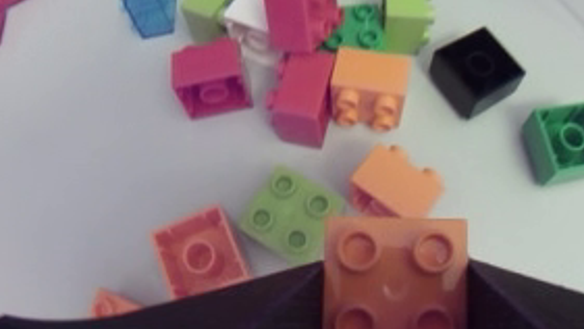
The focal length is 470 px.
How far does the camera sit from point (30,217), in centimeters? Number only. 21.8
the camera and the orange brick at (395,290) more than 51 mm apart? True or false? true
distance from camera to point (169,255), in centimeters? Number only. 18.3
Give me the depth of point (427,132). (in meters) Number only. 0.211
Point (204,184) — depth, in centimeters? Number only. 21.4
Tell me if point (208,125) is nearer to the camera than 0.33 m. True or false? true
